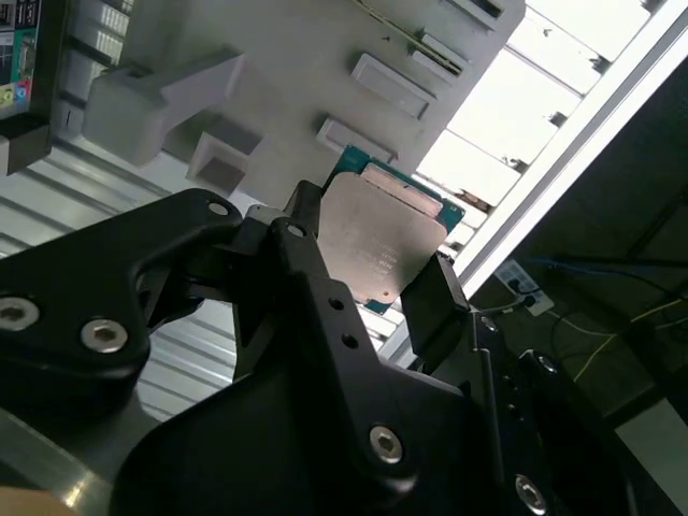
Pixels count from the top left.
Input: Distance from the spot at pixel (174, 60) to the spot at pixel (630, 471) in millimetres? Answer in JSON.
Output: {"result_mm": 320}
Input: depth check: the spot at pixel (543, 332) vs the spot at pixel (174, 60), which is farther
Answer in JSON.
Output: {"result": "spot at pixel (543, 332)"}
Input: depth of the spot at pixel (630, 471)
Give it in millimetres. Answer in JSON.
Output: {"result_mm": 85}
